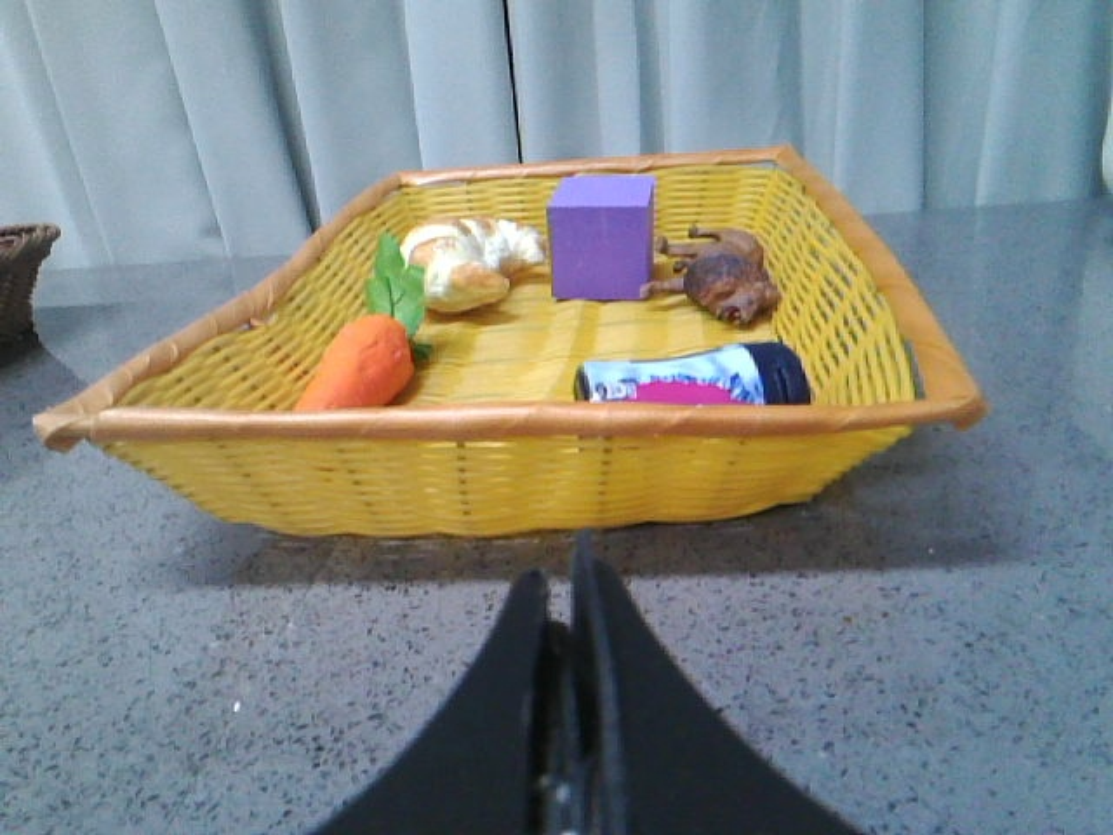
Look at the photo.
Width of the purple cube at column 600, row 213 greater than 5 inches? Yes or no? No
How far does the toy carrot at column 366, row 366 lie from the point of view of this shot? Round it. 15 inches
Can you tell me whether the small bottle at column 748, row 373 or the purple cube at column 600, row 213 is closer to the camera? The small bottle
